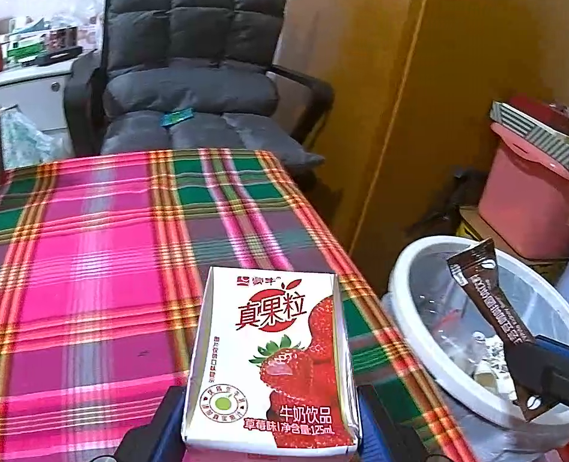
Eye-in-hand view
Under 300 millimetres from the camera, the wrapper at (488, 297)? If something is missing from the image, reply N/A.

Yes.

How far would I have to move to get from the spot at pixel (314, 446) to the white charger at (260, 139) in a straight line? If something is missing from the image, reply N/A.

N/A

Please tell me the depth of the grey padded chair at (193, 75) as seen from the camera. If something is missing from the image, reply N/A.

About 801 millimetres.

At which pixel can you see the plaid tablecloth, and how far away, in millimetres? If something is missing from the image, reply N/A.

(37, 309), 221 millimetres

